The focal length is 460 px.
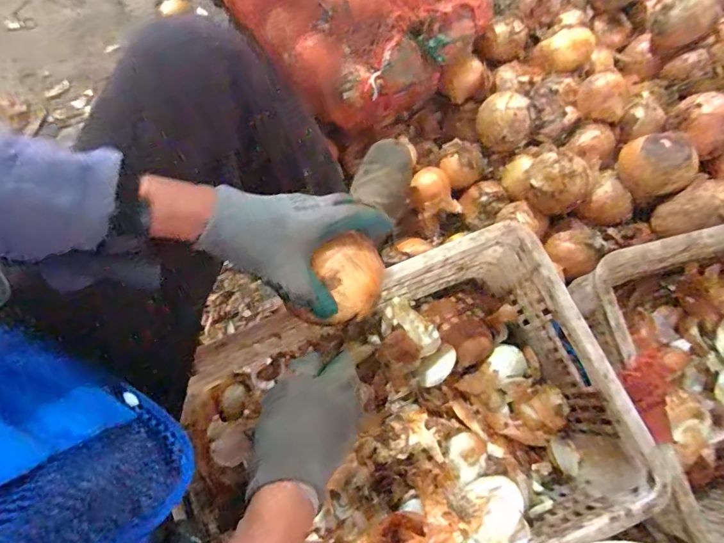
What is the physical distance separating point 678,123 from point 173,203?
2.423ft

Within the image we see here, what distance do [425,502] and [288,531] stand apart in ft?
0.703

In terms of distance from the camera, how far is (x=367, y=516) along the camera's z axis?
1.678 ft

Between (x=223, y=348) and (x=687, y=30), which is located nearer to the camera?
(x=223, y=348)

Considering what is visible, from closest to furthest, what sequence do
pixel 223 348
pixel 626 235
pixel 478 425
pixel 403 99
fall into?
pixel 223 348 → pixel 478 425 → pixel 626 235 → pixel 403 99

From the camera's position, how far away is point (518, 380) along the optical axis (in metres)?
0.640

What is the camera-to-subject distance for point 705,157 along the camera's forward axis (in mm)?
722

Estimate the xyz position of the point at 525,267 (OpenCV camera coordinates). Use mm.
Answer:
(211, -5, 592)

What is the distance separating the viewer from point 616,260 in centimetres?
56.8

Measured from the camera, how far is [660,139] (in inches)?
26.07

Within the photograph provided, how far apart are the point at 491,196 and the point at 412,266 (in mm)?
318

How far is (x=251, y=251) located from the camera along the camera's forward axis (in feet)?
1.377

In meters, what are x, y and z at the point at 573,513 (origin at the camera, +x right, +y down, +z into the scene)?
(0.245, 0.280, 0.528)

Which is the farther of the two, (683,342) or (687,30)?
(687,30)

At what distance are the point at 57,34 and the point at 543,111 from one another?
3.617ft

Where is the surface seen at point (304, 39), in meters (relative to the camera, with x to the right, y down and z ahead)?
(-0.093, -0.374, 0.736)

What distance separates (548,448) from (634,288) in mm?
310

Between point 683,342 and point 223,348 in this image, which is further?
point 683,342

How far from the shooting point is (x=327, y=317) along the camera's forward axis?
455 millimetres

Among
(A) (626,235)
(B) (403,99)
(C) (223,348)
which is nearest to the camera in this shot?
(C) (223,348)

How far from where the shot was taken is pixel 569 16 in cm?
84.6

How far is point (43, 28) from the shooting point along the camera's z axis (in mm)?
1077

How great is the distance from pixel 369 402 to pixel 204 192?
34.1 centimetres
